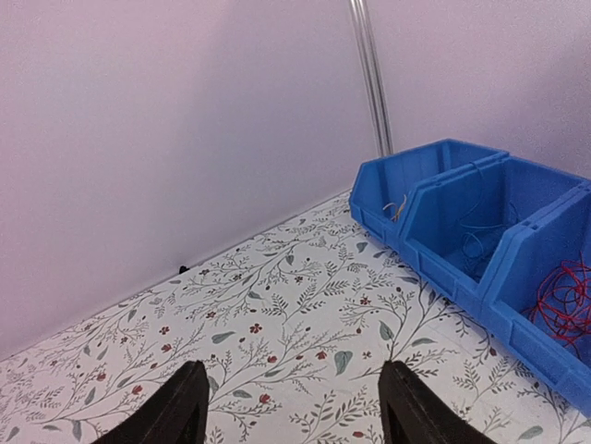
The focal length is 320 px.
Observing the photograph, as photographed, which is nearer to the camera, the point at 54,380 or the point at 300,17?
the point at 54,380

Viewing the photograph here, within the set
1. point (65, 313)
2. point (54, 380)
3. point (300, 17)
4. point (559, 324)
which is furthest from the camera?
point (300, 17)

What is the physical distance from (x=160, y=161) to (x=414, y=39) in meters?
0.586

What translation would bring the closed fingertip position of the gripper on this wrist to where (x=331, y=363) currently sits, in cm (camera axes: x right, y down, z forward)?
(4.0, 10.1, 21.4)

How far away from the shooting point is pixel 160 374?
333 millimetres

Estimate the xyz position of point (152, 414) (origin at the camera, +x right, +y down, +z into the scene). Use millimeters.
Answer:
(-34, 47, 60)

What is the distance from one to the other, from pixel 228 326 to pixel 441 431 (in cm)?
37.3

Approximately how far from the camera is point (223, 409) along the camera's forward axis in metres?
0.276

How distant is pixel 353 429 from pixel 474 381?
0.121 metres

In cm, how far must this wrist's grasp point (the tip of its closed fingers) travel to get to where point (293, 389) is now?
22.6

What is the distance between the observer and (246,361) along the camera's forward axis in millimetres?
334

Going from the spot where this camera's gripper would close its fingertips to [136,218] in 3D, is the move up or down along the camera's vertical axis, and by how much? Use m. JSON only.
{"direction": "up", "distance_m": 0.050}

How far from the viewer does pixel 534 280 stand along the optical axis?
0.863 feet

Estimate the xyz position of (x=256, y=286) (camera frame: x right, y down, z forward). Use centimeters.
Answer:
(-5.5, 10.3, 46.4)

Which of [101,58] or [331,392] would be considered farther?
[101,58]

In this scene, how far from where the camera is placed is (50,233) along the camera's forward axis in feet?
1.422

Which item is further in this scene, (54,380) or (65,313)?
(65,313)

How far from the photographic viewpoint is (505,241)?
0.245 meters

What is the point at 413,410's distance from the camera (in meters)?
0.064

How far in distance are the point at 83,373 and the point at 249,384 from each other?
0.852 ft

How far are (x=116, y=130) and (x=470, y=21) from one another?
0.679m

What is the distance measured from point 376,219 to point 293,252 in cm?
15.7

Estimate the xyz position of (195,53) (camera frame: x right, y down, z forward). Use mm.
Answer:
(-176, -298, 500)

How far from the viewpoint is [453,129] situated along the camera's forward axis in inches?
24.03

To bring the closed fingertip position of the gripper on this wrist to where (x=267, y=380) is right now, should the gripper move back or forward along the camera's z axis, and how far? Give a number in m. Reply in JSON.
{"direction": "forward", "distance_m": 0.209}

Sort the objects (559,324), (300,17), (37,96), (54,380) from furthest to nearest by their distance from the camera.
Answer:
(300,17), (37,96), (54,380), (559,324)

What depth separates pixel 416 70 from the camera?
621mm
